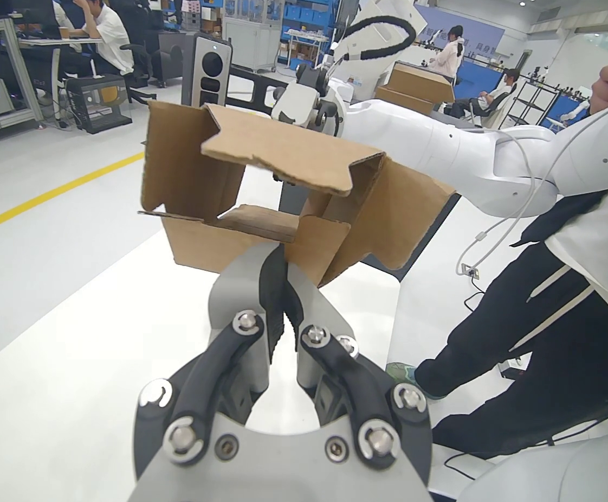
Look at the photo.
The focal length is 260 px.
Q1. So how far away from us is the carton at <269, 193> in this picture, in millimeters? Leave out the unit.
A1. 2097

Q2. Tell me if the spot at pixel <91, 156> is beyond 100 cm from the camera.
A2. Yes.

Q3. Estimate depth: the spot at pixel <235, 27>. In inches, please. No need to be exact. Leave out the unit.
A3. 196

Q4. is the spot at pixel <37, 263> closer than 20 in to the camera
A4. No.

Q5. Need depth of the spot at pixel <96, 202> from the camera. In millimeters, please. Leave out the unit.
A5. 1608

